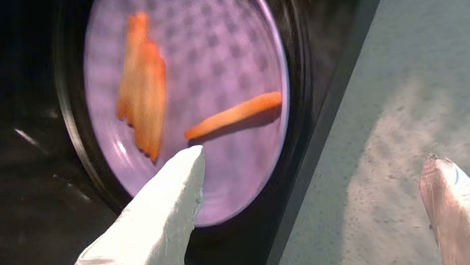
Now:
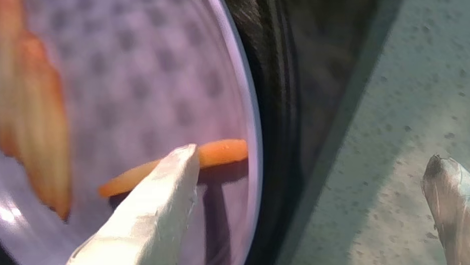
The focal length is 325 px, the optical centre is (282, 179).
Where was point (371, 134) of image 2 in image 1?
[360, 102]
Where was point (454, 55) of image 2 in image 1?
[411, 49]
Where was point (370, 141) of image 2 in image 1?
[360, 106]
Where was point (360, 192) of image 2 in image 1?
[353, 142]
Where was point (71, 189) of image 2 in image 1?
[161, 136]
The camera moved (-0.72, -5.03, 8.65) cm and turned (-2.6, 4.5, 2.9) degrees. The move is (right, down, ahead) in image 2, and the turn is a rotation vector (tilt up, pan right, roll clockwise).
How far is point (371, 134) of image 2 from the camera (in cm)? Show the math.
In image 1: (360, 102)
Lens distortion: small
Without the rotation = (360, 102) rotated by (2.6, -4.5, -2.9) degrees = (330, 84)
Parallax in y = 84 - 134 = -50 px
Pixels from centre = 84 - 179 = -95 px
Depth = (focal length * move down - pixels from centre * move ahead) / parallax = (325 * (-5.03) - (-95) * 8.65) / (-50) = (-1634.75 - (-821.75)) / (-50) = -813 / (-50) = 16.3 cm
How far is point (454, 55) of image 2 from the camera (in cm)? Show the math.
In image 1: (411, 49)
Lens distortion: small
Without the rotation = (411, 49) rotated by (2.6, -4.5, -2.9) degrees = (378, 30)
Parallax in x = 378 - 454 = -76 px
Pixels from centre = 378 - 282 = 96 px
Depth = (focal length * move right - pixels from centre * move ahead) / parallax = (325 * (-0.72) - 96 * 8.65) / (-76) = (-234 - 830.4) / (-76) = -1064.4 / (-76) = 14.0 cm
